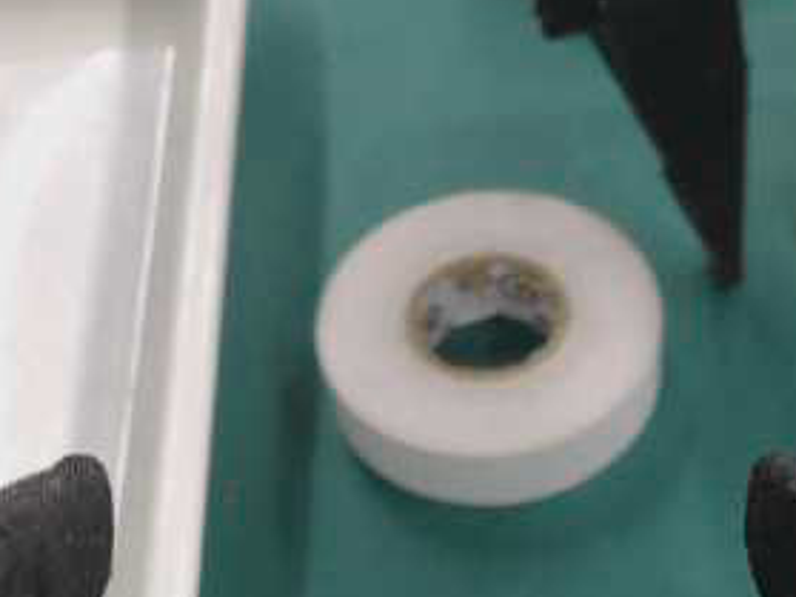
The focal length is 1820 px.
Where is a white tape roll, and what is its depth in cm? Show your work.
Location: (469, 432)
Edge pixels: (318, 348), (660, 348)
Apparent size = 660 - 318 = 342 px
Actual size ≈ 7.4 cm
Depth = focal length × actual size / apparent size = 1820 × 7.4 / 342 = 39.4 cm
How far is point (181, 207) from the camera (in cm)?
40.3
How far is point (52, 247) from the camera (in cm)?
44.9
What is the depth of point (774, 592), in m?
0.157
